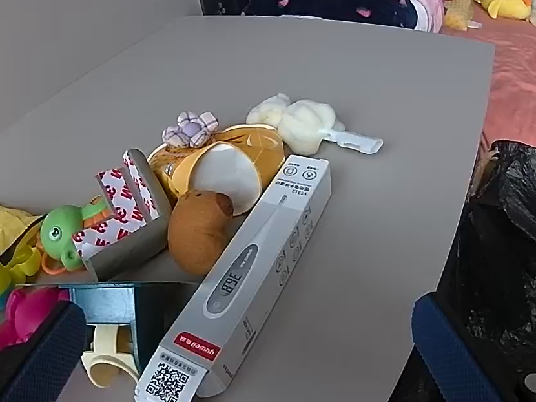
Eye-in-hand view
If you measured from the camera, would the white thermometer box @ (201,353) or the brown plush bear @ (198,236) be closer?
the white thermometer box
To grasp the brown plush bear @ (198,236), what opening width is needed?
approximately 33 mm
